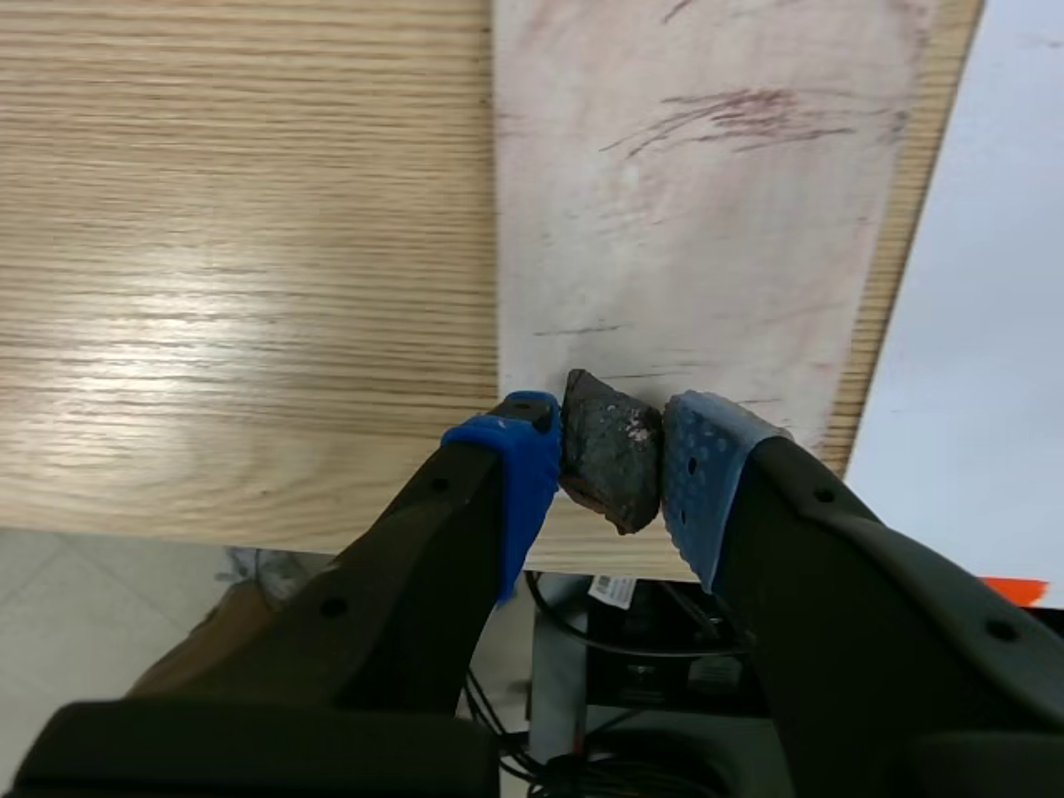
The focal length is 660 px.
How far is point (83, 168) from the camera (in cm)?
12.1
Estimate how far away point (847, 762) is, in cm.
9.3
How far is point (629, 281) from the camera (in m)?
0.112
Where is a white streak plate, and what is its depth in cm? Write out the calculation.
Location: (697, 250)
Endpoints: (499, 223), (880, 223)
Apparent size = 880 − 499 = 381 px
Physical size ≈ 6.1 cm
Distance from the camera = focal length × physical size / apparent size = 660 × 6.1 / 381 = 10.6 cm
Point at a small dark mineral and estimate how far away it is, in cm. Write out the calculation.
Location: (604, 441)
Endpoints: (563, 450), (661, 454)
Apparent size = √((661 − 563)² + (454 − 450)²) = 98 px
Physical size ≈ 2.2 cm
Distance from the camera = focal length × physical size / apparent size = 660 × 2.2 / 98 = 14.8 cm
